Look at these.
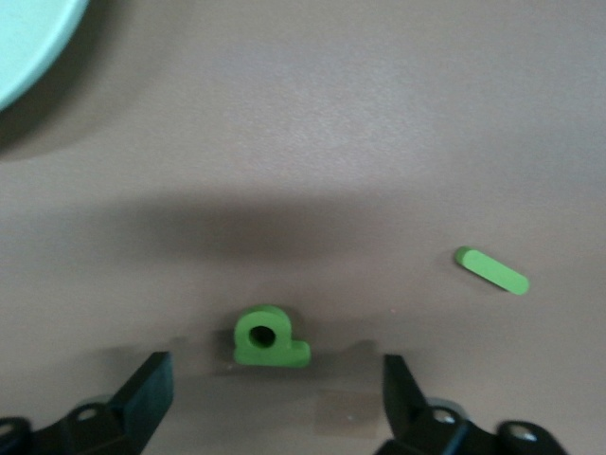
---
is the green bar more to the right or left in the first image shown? right
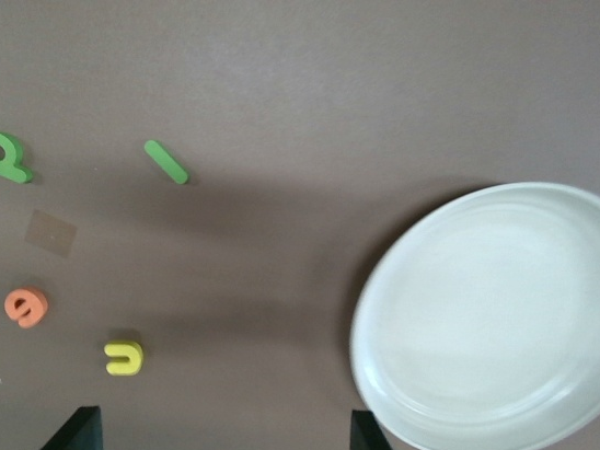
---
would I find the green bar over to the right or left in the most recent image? left
